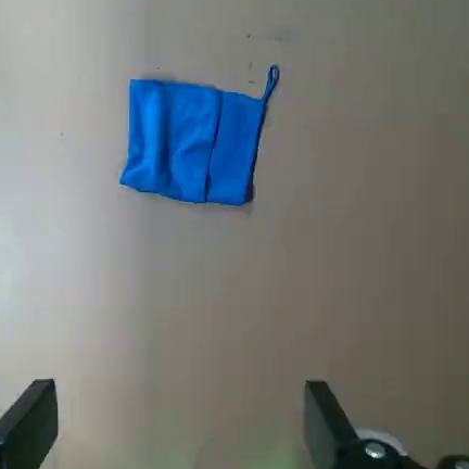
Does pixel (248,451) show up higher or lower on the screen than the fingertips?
lower
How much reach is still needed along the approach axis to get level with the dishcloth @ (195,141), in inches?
16.3
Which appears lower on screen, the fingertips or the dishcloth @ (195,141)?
the fingertips
